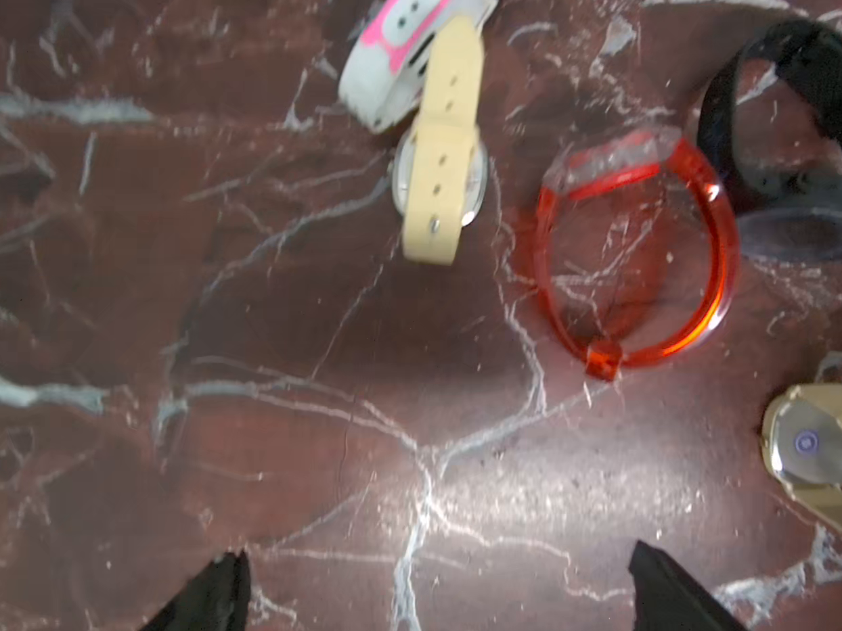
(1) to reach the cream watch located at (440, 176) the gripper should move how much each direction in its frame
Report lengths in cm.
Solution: 0.0 centimetres right / 6.6 centimetres up / 5.0 centimetres forward
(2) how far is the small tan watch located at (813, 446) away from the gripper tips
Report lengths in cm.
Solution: 16.1 centimetres
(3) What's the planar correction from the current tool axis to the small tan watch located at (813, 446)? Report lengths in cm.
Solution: 14.2 centimetres right / 3.2 centimetres down
